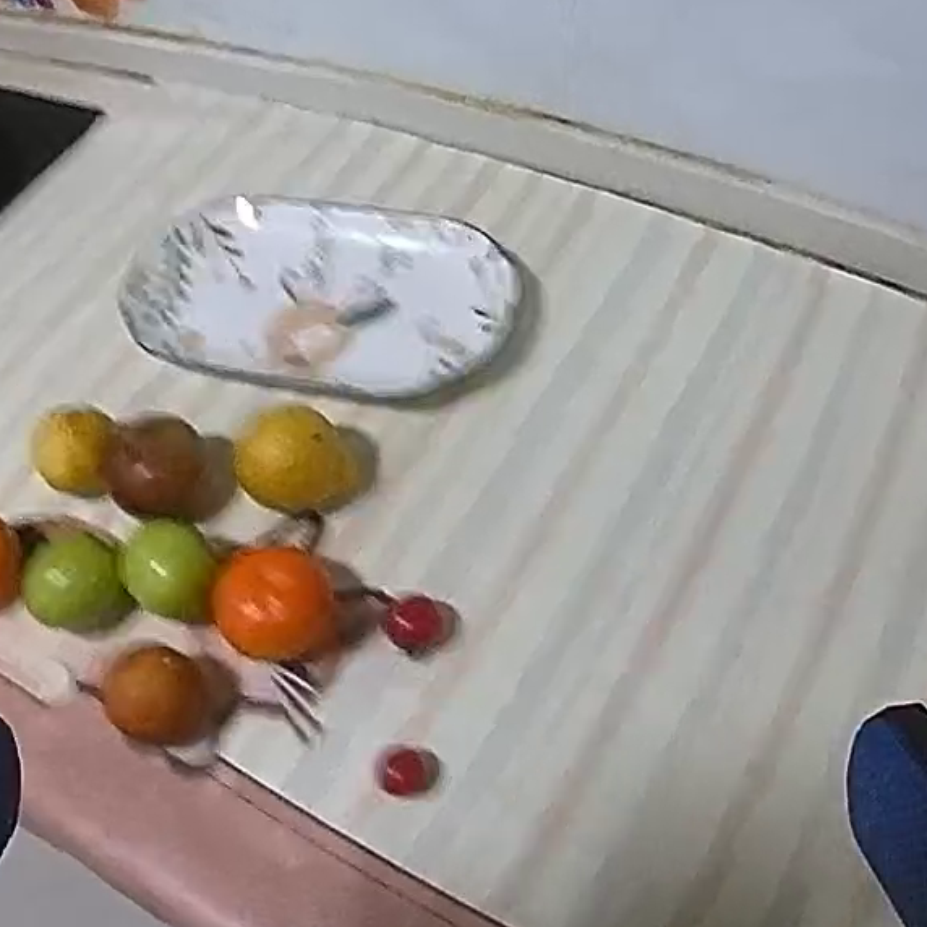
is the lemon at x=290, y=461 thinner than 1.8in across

nope

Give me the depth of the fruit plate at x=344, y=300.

roughly 26.7in

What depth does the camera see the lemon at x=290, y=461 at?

roughly 21.9in

